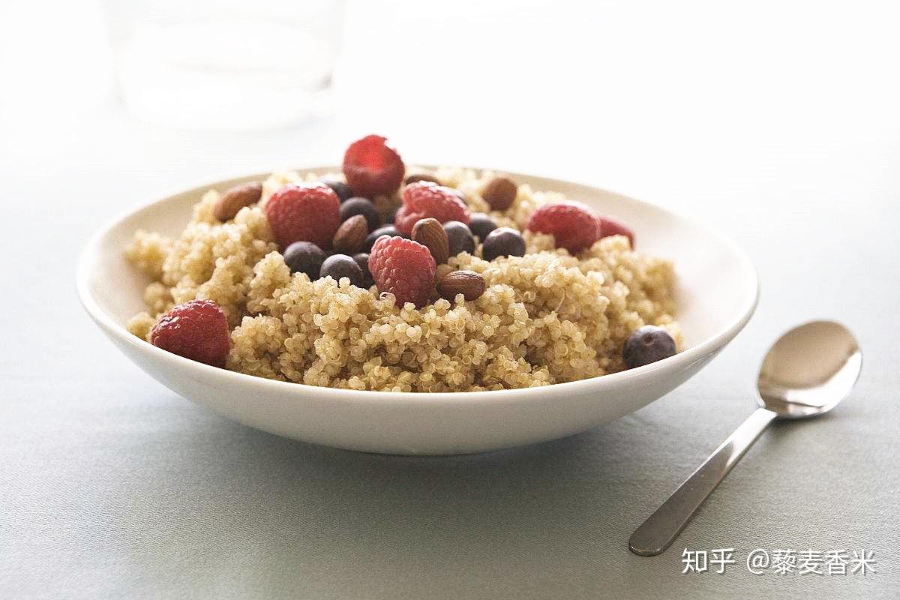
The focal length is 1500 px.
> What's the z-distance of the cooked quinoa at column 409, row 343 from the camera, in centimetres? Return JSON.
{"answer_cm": 43.4}
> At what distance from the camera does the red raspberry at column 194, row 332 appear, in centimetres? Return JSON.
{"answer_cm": 44.2}
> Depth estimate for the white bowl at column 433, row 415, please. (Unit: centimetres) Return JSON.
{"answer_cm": 40.4}
